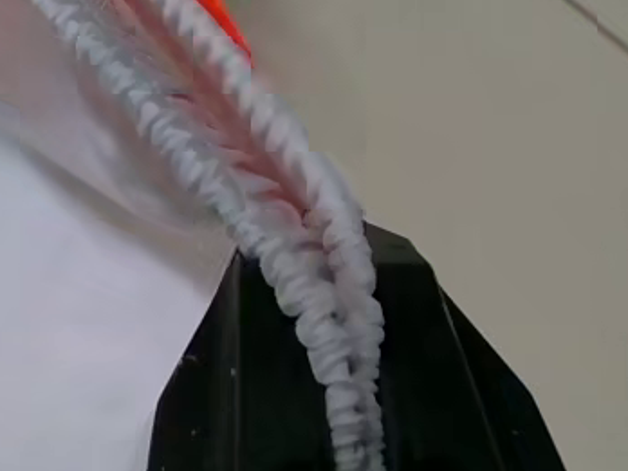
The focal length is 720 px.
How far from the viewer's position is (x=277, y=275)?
6.6 cm

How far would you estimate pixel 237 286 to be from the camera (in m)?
0.07

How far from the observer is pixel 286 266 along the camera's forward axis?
0.219ft

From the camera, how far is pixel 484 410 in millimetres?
63

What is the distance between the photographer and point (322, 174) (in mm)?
71

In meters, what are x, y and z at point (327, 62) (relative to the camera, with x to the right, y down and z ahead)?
(0.004, -0.053, 0.216)

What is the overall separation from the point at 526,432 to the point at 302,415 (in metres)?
0.02

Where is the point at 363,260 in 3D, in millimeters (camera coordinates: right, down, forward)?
(5, 2, 69)

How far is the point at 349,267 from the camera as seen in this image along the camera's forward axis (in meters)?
0.07

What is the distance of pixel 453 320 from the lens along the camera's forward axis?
0.07m

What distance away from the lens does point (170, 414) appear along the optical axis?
0.06 metres

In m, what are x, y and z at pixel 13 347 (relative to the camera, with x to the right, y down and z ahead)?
(-0.068, 0.026, 0.158)

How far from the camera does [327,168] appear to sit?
71 mm
